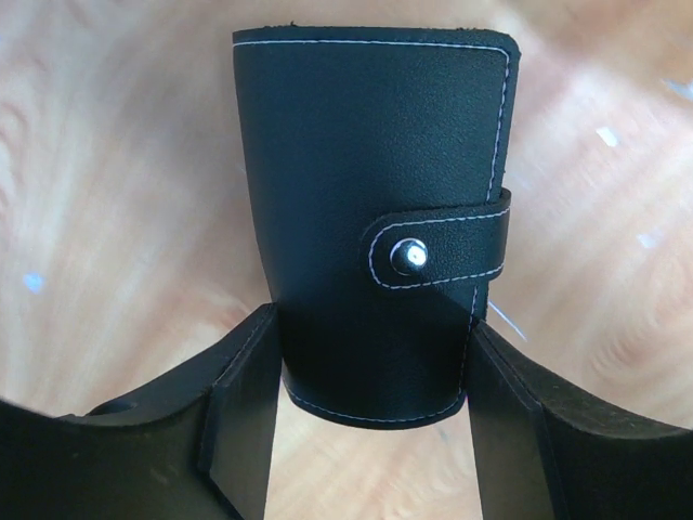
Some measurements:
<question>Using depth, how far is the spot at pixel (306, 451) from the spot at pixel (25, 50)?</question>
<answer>Roughly 0.177 meters.</answer>
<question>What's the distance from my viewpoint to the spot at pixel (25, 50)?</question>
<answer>Roughly 0.143 meters.</answer>
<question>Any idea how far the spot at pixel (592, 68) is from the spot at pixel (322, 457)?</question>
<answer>Roughly 0.184 meters.</answer>
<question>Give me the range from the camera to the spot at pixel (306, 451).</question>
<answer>Roughly 0.209 meters.</answer>
